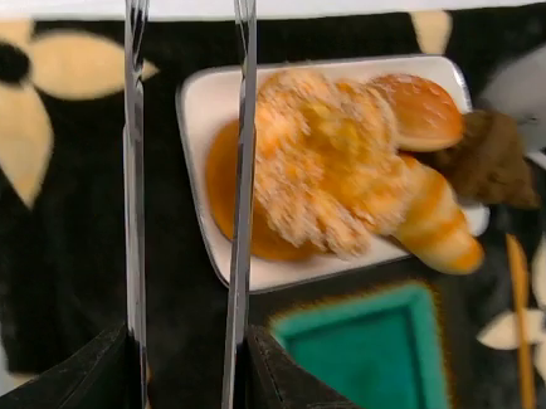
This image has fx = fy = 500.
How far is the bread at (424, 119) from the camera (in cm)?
35.1
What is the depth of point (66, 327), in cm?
32.3
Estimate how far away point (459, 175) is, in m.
0.374
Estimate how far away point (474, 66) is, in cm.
42.8
